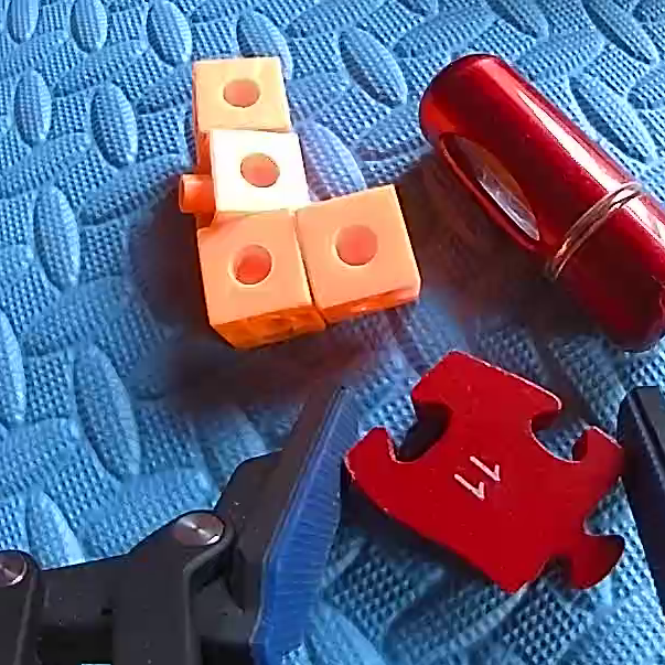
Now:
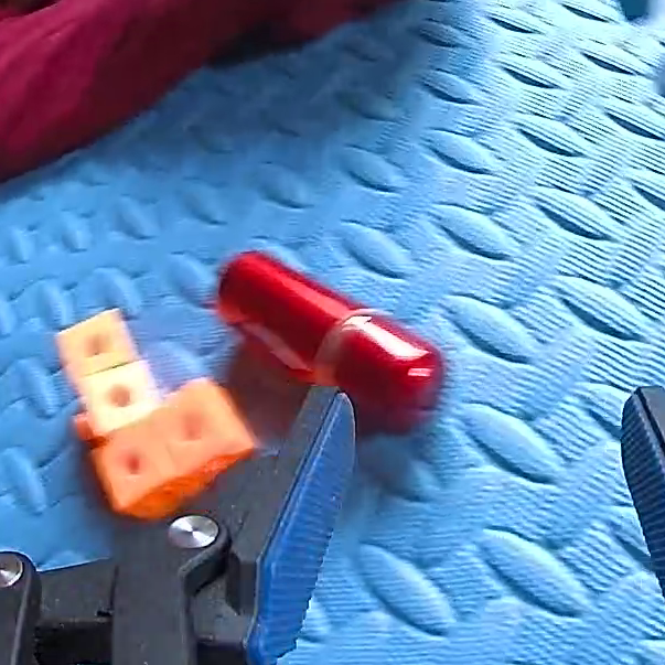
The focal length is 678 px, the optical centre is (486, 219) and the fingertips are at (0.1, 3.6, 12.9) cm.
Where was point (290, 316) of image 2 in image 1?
[531, 152]
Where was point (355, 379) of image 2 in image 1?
[605, 267]
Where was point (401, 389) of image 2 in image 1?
out of view
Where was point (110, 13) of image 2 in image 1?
out of view
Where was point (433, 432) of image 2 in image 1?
[653, 360]
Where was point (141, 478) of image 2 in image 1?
[256, 291]
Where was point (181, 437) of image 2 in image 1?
[334, 254]
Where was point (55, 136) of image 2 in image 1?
out of view
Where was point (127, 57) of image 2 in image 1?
out of view
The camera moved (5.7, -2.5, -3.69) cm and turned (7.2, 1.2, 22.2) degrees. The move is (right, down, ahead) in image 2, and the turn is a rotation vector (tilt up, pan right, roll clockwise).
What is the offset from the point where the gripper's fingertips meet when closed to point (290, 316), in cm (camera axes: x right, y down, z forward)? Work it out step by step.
Same point in image 1: (531, 152)
Lens distortion: small
With the camera's turn undone = (531, 152) rotated by (-7.2, -1.2, -22.2) degrees = (505, 226)
Disparity in x = 505 − 290 = 215 px
Pixels from centre = 505 − 486 = 19 px
Depth = (focal length × move right − pixels from centre × move ahead) / disparity = (678 × 5.7 − 19 × (-3.69)) / 215 = (3864.6 − (-70.11)) / 215 = 3934.71 / 215 = 18.3 cm
Right of the camera ≈ -5.5 cm
Down from the camera ≈ 2.7 cm
Offset = (right, down, depth) − fingertips = (-5.5, 2.7, 18.3) − (0.1, 3.6, 12.9) = (-5.6, -0.9, 5.4) cm
Between the fingers? no
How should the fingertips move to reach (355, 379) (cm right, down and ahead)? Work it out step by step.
Same point in image 1: (605, 267)
Lens distortion: small
With the camera's turn undone = (605, 267) rotated by (-7.2, -1.2, -22.2) degrees = (618, 305)
Disparity in x = 618 − 355 = 263 px
Pixels from centre = 618 − 486 = 132 px
Depth = (focal length × move right − pixels from centre × move ahead) / disparity = (678 × 5.7 − 132 × (-3.69)) / 263 = (3864.6 − (-487.08)) / 263 = 4351.68 / 263 = 16.5 cm
Right of the camera ≈ -3.3 cm
Down from the camera ≈ 4.0 cm
Offset = (right, down, depth) − fingertips = (-3.3, 4.0, 16.5) − (0.1, 3.6, 12.9) = (-3.4, 0.4, 3.6) cm
Between the fingers? no
